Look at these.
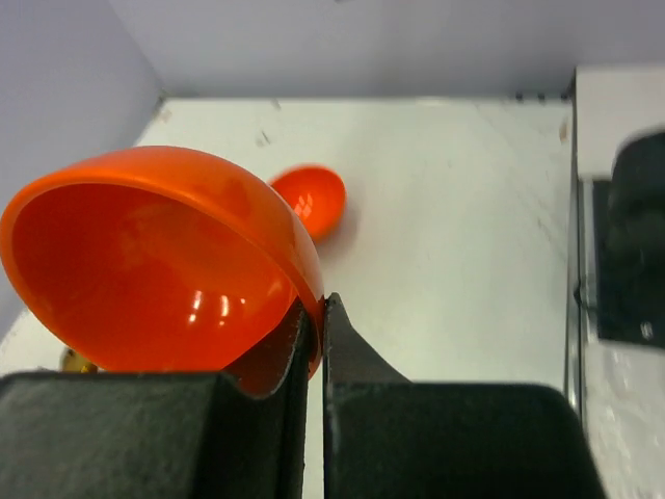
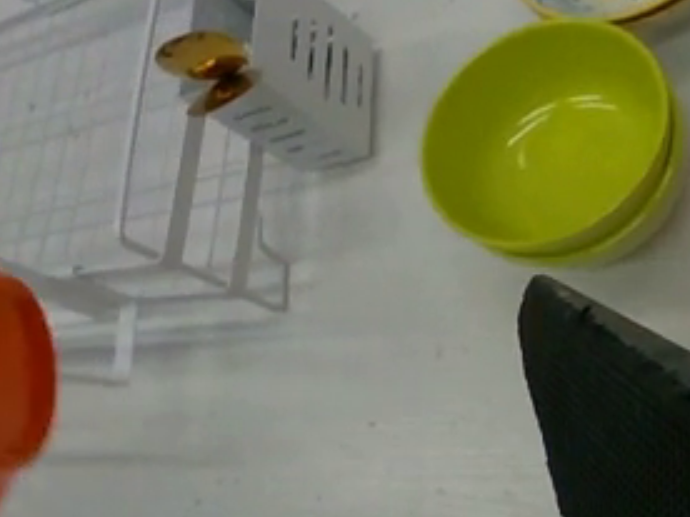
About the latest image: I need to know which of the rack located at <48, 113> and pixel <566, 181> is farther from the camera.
It would be the rack located at <48, 113>.
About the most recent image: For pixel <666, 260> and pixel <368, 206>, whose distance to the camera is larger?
The more distant is pixel <368, 206>.
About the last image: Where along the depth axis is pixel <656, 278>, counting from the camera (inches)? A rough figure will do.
Close to 18 inches.
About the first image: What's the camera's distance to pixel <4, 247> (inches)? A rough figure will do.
I'd say 5 inches.
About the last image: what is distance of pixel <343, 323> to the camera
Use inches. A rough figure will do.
I'd estimate 22 inches.
